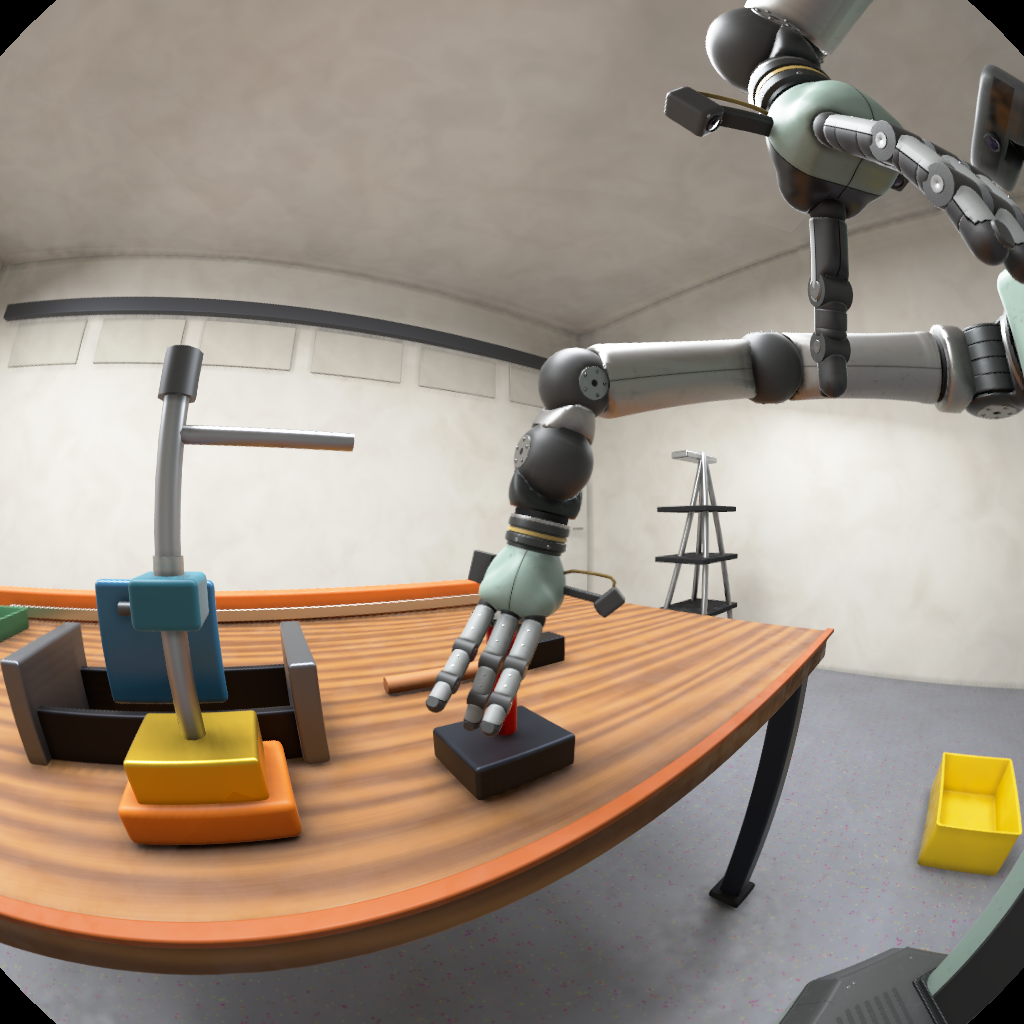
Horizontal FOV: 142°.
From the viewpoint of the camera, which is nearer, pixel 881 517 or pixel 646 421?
pixel 881 517

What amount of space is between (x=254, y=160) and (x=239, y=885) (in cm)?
308.0

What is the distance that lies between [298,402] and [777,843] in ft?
12.42

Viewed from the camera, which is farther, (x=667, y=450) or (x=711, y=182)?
(x=667, y=450)

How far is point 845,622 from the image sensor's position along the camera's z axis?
218.9 cm

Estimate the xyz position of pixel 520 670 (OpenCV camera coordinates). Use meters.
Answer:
(0.007, 0.128, 0.317)

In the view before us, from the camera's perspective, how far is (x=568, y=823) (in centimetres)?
28.3

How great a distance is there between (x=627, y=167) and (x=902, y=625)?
136.69 inches

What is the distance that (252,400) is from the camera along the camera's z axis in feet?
8.62

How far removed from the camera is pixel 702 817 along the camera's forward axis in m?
1.13

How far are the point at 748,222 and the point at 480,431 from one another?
115.69 inches

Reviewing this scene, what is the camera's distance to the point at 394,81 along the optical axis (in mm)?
1194

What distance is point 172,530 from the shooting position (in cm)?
24.1

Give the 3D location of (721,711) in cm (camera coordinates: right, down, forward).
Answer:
(28.5, 27.1, 46.7)

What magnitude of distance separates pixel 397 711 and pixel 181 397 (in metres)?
0.46

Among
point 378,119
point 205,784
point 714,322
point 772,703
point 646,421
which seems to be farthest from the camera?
point 646,421

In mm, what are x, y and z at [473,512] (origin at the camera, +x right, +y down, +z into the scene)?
(-346, 4, 3700)

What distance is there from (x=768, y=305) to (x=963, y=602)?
2.67m

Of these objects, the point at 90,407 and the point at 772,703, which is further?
the point at 90,407

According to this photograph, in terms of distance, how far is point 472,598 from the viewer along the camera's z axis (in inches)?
49.45

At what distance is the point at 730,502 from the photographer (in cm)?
305.8

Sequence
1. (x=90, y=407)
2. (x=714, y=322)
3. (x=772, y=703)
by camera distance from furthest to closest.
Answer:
1. (x=714, y=322)
2. (x=90, y=407)
3. (x=772, y=703)

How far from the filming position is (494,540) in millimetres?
3816
